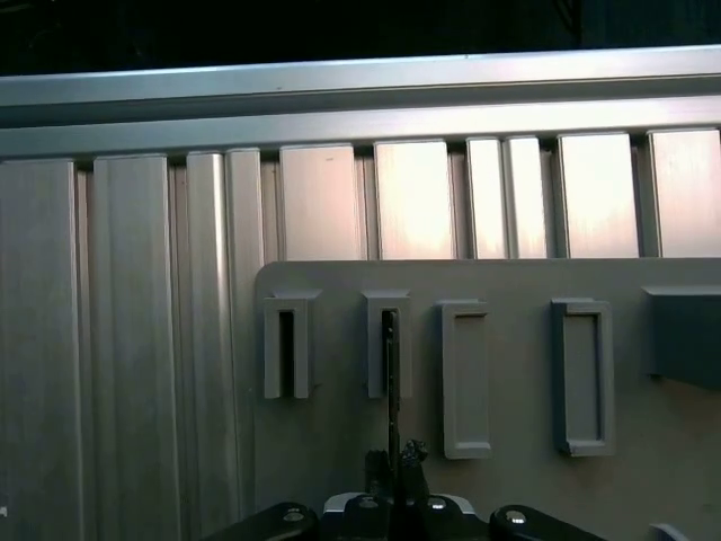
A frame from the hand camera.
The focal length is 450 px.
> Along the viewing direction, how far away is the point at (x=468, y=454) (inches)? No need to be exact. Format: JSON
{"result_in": 7}
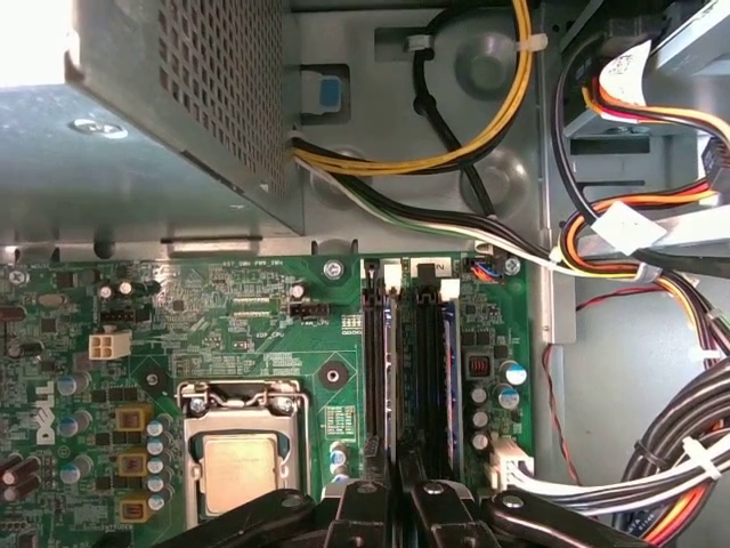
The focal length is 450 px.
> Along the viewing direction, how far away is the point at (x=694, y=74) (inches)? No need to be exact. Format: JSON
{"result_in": 5}
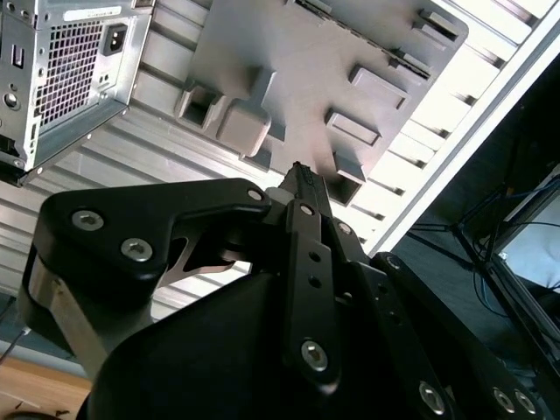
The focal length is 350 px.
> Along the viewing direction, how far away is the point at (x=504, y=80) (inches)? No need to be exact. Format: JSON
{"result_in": 13}
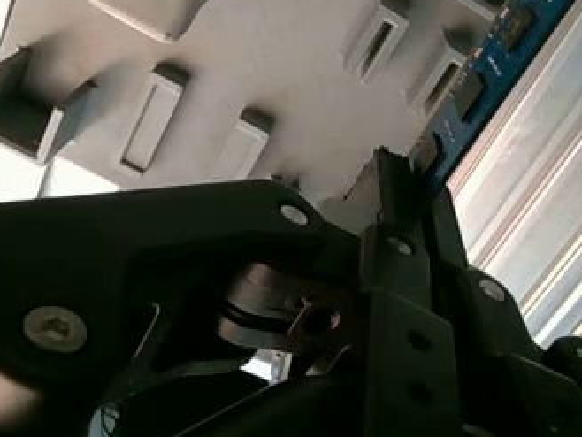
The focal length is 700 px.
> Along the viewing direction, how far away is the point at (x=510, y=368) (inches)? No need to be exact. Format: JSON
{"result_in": 4}
